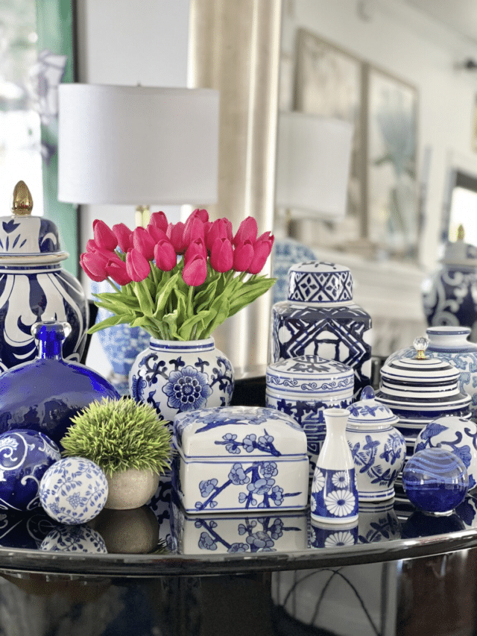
Quick check: width of the blue floral lidded box near x=239, y=460? A rough figure will do. Write numbers in words.
Answer: eighteen centimetres
Quick one: is the table lamp near x=136, y=162 under 20 centimetres wide?
Answer: nope
Please check if the pink tulip bouquet's width goes beyond 30 centimetres.
Answer: nope
In this image, is the blue and white temple jar near x=323, y=319 narrower than 30 centimetres?
Answer: yep
